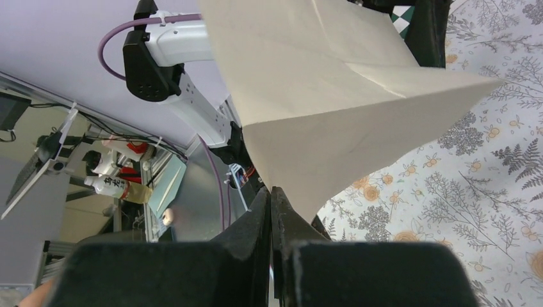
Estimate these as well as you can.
**Question:** Which is more close to camera, the point at [43, 152] or the point at [290, 223]? Tell me briefly.
**Answer:** The point at [290, 223] is in front.

**Question:** I want to know how far the point at [528, 231] is from the camera. Report lengths in centimetres. Tell me briefly.
**Answer:** Roughly 36.0 cm from the viewpoint.

**Question:** If I drew a straight line from the point at [1, 160] to the point at [121, 132], how long would it be, in centimetres? Tell me briefly.
**Answer:** Estimated: 197.1 cm.

**Question:** Is the point at [1, 160] nearer the camera than the point at [386, 178], or is it the reverse? Tell me briefly.
**Answer:** The point at [386, 178] is closest.

**Question:** depth from camera for the point at [15, 51]
Report lengths in centimetres. Tell me briefly.
**Answer:** 66.1 cm or so.

**Question:** From the point at [290, 223], how far is the point at [386, 178], in centimetres? Tell me briefly.
**Answer:** approx 46.3 cm

